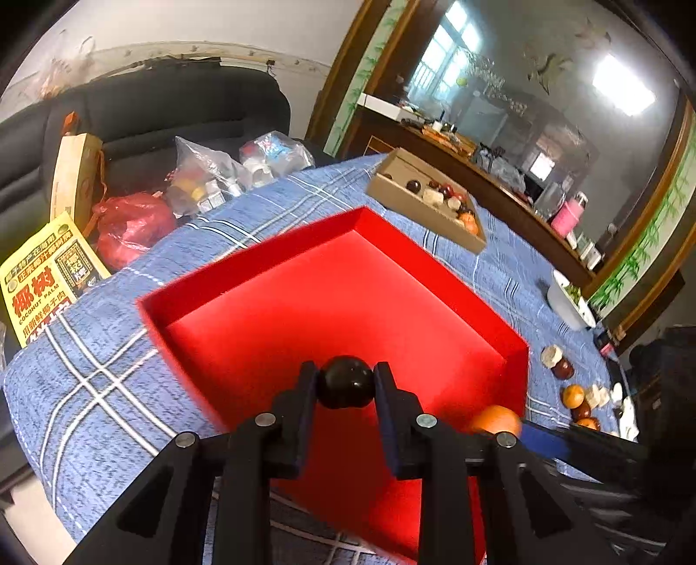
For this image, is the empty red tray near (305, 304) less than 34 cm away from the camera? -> Yep.
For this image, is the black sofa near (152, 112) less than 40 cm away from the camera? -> Nope.
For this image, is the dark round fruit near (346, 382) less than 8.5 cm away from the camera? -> Nope.
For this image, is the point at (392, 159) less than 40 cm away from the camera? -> Nope.
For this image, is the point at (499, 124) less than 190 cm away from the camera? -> Yep.
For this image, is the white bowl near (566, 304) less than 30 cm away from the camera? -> Nope.
